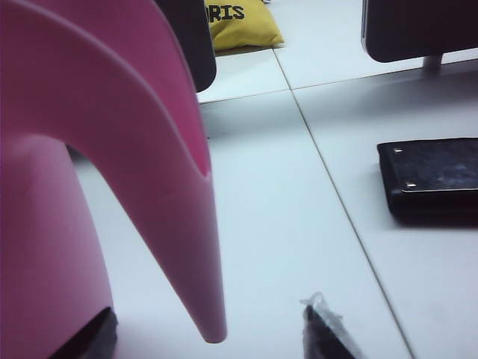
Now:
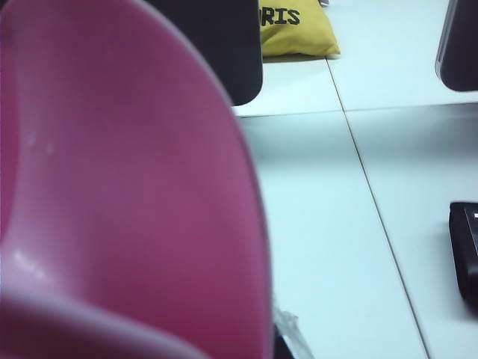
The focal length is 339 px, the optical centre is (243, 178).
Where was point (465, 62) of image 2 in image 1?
[386, 36]
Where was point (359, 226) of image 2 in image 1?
[309, 176]
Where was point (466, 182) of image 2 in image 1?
[393, 132]
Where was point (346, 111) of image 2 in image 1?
[293, 89]
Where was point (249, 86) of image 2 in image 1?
[205, 75]
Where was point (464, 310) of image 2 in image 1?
[393, 222]
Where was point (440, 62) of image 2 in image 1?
[364, 38]
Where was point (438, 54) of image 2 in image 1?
[362, 32]
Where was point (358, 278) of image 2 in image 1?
[311, 213]
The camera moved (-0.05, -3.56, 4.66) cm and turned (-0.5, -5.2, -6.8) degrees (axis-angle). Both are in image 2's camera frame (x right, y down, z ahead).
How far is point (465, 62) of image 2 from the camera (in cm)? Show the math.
In image 1: (386, 36)
Lens distortion: small
Corrected for the turn = (386, 36) rotated by (0.5, 5.2, 6.8) degrees = (441, 47)
Parallax in x = 441 − 465 = -24 px
Pixels from centre = 441 − 243 = 198 px
Depth = (focal length × move right − pixels from centre × move ahead) ÷ parallax = (339 × (-0.05) − 198 × 4.66) ÷ (-24) = (-16.95 − 922.68) ÷ (-24) = -939.63 ÷ (-24) = 39.2 cm
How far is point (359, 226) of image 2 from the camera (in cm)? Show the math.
In image 1: (309, 176)
Lens distortion: small
Corrected for the turn = (309, 176) rotated by (0.5, 5.2, 6.8) degrees = (341, 183)
Parallax in y = 183 − 226 = -43 px
Pixels from centre = 183 − 178 = 5 px
Depth = (focal length × move down − pixels from centre × move ahead) ÷ parallax = (339 × (-3.56) − 5 × 4.66) ÷ (-43) = (-1206.84 − 23.3) ÷ (-43) = -1230.14 ÷ (-43) = 28.6 cm
